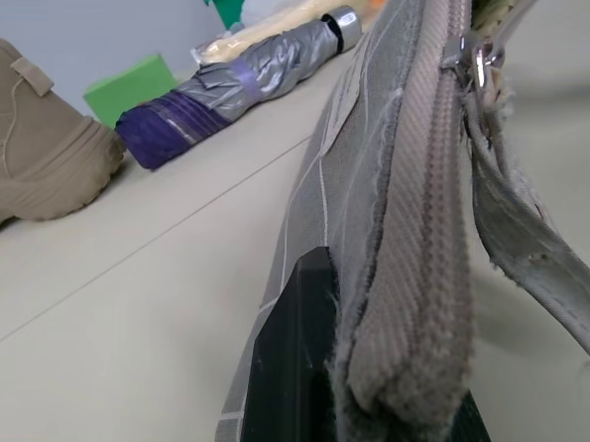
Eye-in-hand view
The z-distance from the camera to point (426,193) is 6 cm.
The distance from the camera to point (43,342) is 22 cm.
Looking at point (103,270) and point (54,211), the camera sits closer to point (103,270).
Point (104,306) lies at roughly 23 cm from the camera.
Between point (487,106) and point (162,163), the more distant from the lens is point (162,163).
